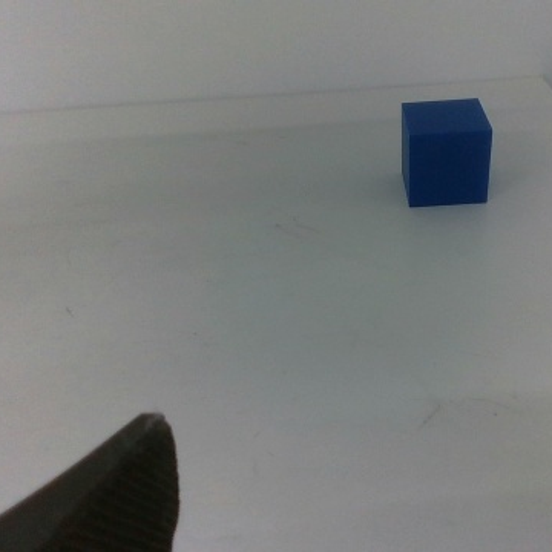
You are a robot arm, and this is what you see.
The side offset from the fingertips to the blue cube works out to 53 mm to the right.
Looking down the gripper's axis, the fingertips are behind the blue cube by 327 mm.
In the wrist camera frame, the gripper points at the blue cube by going up.
